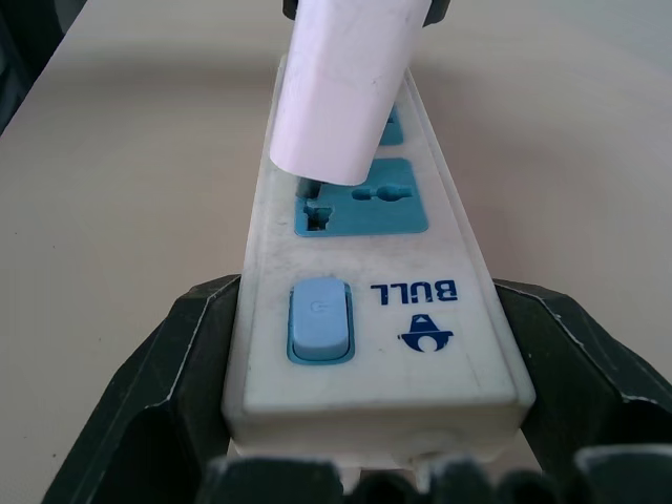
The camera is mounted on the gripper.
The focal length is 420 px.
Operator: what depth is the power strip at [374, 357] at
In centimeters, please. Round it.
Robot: Roughly 8 centimeters from the viewpoint.
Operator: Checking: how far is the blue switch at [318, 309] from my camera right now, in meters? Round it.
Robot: Around 0.08 meters.
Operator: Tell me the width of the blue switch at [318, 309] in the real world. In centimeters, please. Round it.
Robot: Maybe 1 centimeter.
